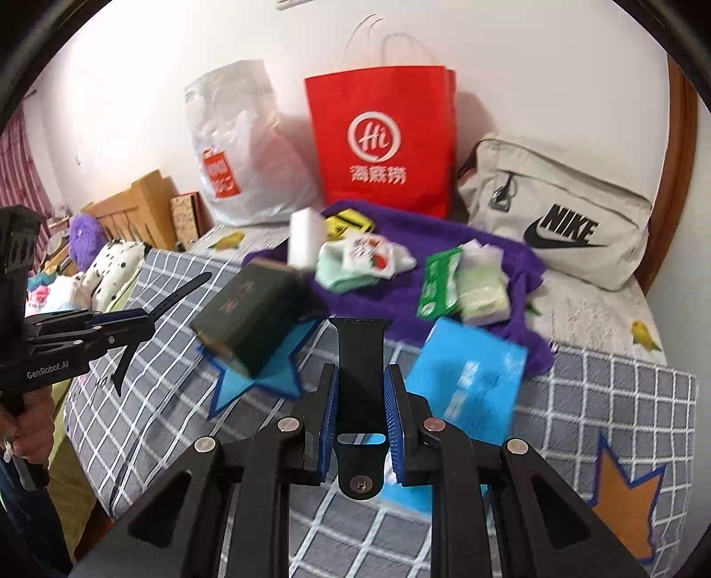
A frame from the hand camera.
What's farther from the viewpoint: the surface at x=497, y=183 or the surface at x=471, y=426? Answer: the surface at x=497, y=183
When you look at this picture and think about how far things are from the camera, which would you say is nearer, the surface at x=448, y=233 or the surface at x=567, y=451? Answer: the surface at x=567, y=451
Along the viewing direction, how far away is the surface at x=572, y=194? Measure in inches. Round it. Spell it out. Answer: eleven inches
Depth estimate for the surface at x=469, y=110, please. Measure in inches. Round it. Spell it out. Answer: fifteen inches
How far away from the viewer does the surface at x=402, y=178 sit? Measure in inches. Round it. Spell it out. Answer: sixteen inches
